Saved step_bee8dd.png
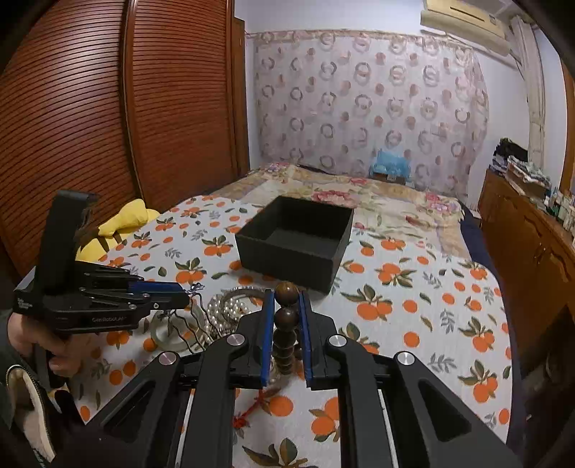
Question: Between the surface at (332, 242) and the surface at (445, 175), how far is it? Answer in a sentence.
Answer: Between the surface at (445, 175) and the surface at (332, 242), the distance is 1.95 m.

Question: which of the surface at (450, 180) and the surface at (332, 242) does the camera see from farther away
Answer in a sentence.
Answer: Seen from the camera, of the surface at (450, 180) and the surface at (332, 242) the further one is the surface at (450, 180).

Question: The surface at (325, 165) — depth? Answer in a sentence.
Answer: From the viewpoint of this photo, the surface at (325, 165) is 2.13 m away.

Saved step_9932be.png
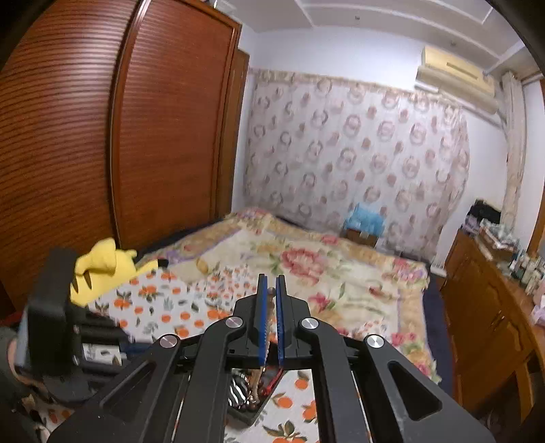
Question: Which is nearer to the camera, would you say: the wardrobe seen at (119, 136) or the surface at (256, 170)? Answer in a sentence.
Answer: Of the two, the wardrobe seen at (119, 136) and the surface at (256, 170), the one nearest the camera is the wardrobe seen at (119, 136).

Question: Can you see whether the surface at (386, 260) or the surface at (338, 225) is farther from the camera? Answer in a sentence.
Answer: Of the two, the surface at (386, 260) and the surface at (338, 225), the farther is the surface at (338, 225).

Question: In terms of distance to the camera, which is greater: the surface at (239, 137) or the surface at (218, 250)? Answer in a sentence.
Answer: Of the surface at (239, 137) and the surface at (218, 250), the one farther from the camera is the surface at (239, 137).

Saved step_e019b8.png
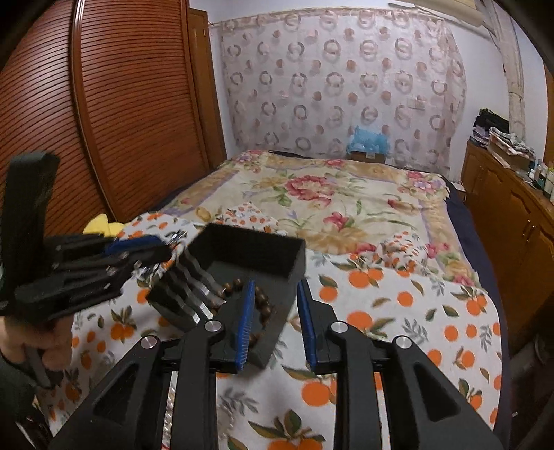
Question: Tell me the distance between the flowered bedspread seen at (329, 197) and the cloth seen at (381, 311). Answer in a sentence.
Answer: The 3D distance between the flowered bedspread seen at (329, 197) and the cloth seen at (381, 311) comes to 0.80 m.

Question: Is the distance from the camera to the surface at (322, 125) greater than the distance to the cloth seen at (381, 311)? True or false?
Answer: True.

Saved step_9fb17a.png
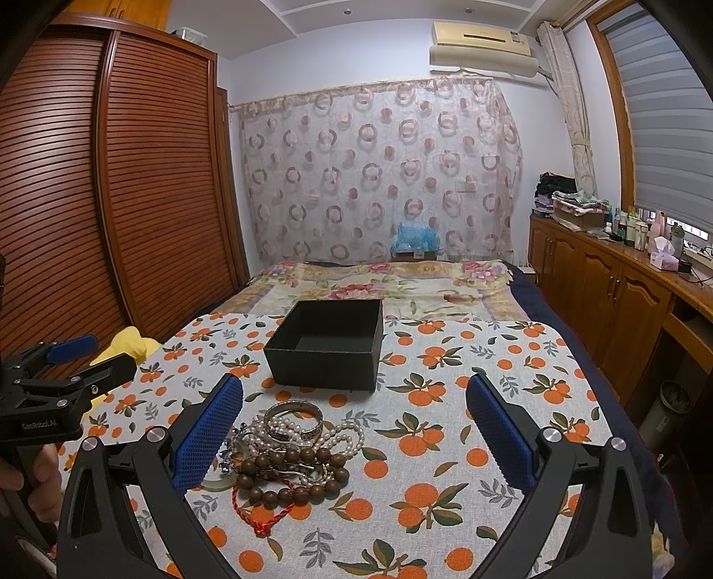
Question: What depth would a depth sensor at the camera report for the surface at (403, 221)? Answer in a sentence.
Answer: From the lens, the surface at (403, 221) is about 2.12 m away.

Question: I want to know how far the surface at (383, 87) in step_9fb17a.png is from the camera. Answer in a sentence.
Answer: Relative to the camera, the surface at (383, 87) in step_9fb17a.png sits at a depth of 1.66 m.

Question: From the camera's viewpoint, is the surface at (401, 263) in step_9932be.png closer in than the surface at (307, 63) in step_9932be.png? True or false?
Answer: True.

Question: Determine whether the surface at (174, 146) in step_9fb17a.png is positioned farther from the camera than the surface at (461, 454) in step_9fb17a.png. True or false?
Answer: True.

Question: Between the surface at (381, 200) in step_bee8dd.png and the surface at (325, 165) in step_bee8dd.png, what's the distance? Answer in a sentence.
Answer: Measured in 3D, the distance from the surface at (381, 200) in step_bee8dd.png to the surface at (325, 165) in step_bee8dd.png is 1.12 m.

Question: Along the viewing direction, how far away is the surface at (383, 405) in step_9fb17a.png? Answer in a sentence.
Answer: The camera is separated from the surface at (383, 405) in step_9fb17a.png by 0.29 m.

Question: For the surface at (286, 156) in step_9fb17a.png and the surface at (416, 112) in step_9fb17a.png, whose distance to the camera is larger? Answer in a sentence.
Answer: Depth comparison of the surface at (286, 156) in step_9fb17a.png and the surface at (416, 112) in step_9fb17a.png: the farther is the surface at (286, 156) in step_9fb17a.png.

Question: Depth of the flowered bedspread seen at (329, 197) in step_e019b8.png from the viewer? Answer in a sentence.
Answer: The camera is separated from the flowered bedspread seen at (329, 197) in step_e019b8.png by 0.96 m.

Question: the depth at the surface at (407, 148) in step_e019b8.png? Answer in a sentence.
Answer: The camera's distance to the surface at (407, 148) in step_e019b8.png comes out to 1.53 m.

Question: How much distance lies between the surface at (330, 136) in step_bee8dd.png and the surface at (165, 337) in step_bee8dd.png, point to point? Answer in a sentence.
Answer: As the crow flies, the surface at (330, 136) in step_bee8dd.png to the surface at (165, 337) in step_bee8dd.png is 2.15 m.

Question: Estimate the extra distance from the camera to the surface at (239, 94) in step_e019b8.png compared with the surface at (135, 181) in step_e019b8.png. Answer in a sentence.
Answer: The distance from the camera to the surface at (239, 94) in step_e019b8.png exceeds that to the surface at (135, 181) in step_e019b8.png by 0.98 m.

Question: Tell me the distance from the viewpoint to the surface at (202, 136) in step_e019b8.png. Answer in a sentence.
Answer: The distance between the lens and the surface at (202, 136) in step_e019b8.png is 1.21 m.

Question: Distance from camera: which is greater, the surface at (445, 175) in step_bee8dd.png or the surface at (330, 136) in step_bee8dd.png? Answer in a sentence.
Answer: Comparing the surface at (445, 175) in step_bee8dd.png with the surface at (330, 136) in step_bee8dd.png, the object at greater depth is the surface at (330, 136) in step_bee8dd.png.

